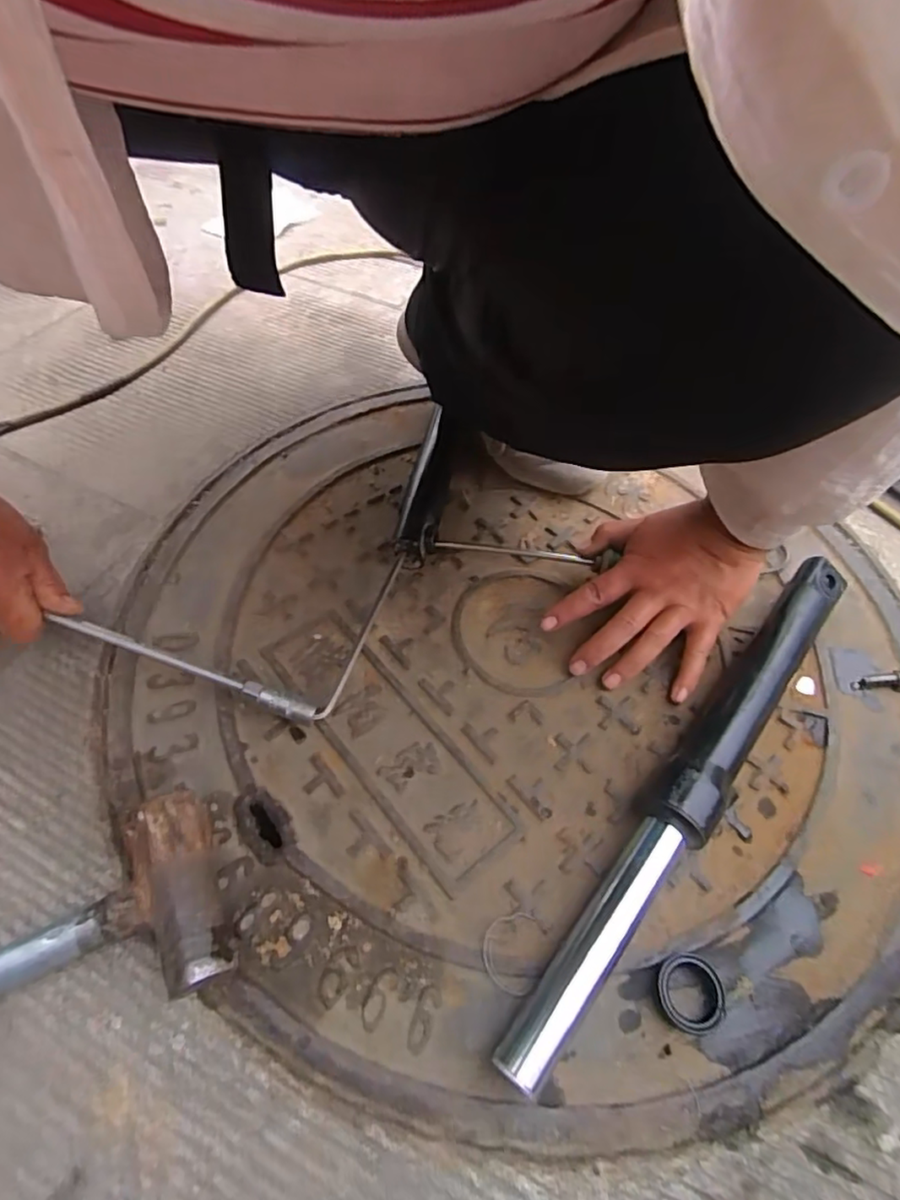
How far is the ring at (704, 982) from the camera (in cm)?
32.8
